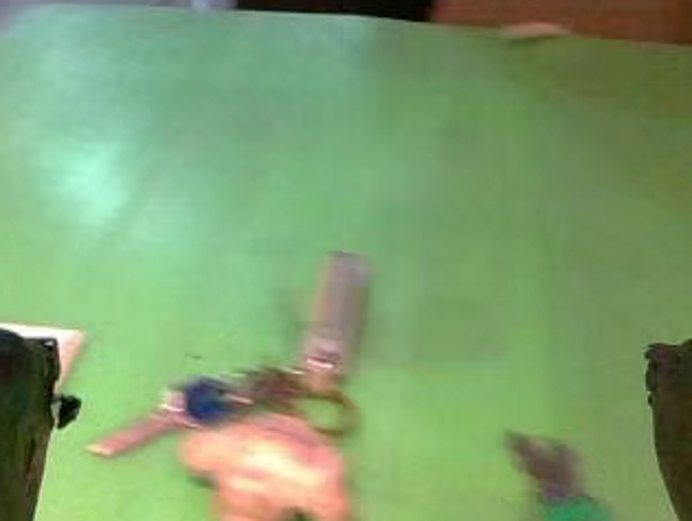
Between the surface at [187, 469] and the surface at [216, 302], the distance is 8cm.
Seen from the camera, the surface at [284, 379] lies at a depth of 30cm.
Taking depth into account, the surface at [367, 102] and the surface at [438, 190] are 10cm apart.
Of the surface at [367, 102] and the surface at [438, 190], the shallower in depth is the surface at [438, 190].
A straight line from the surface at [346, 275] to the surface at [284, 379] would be 6cm long.
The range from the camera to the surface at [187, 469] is 27cm.
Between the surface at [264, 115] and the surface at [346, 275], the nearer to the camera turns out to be the surface at [346, 275].
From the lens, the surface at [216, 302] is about 34cm away.
